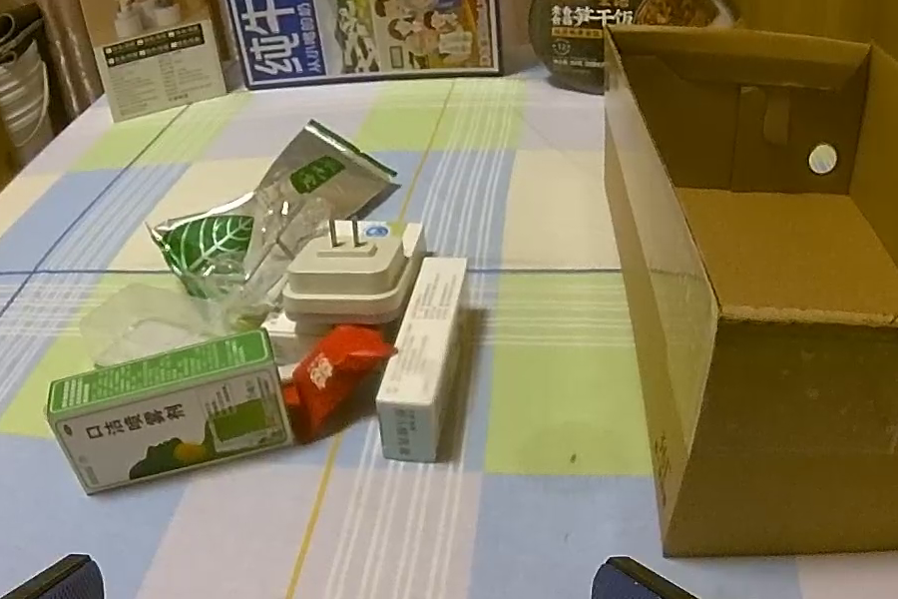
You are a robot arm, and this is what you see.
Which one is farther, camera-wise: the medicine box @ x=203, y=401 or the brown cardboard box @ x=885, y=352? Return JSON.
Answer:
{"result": "medicine box"}
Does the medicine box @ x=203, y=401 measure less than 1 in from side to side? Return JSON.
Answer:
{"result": false}
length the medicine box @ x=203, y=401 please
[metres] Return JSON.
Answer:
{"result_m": 0.11}
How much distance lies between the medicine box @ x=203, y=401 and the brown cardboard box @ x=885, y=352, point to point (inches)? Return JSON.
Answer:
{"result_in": 11}
